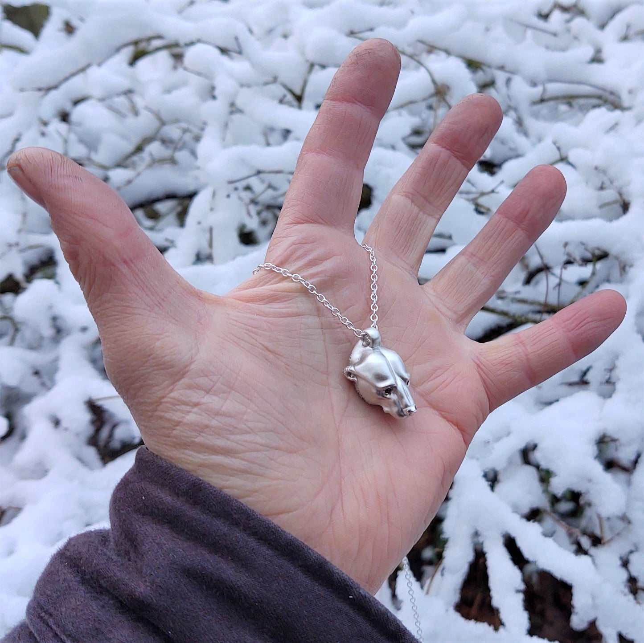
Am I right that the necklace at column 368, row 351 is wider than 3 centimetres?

no

